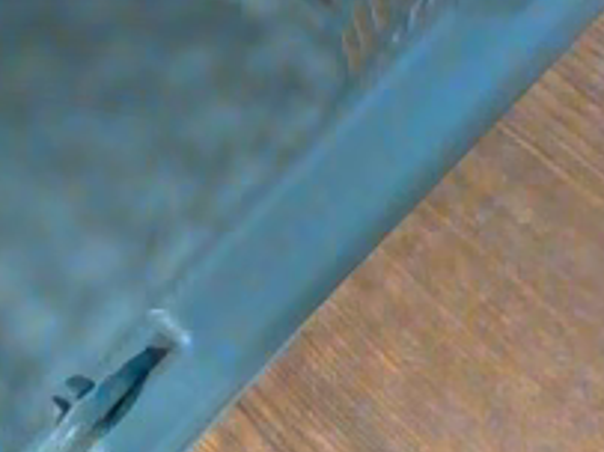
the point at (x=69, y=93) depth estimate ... 389 millimetres.
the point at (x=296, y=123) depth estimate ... 387 millimetres.
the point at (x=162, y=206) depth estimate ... 383 millimetres.
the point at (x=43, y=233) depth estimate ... 381 millimetres.
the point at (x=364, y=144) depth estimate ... 142 millimetres.
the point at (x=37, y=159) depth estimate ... 385 millimetres.
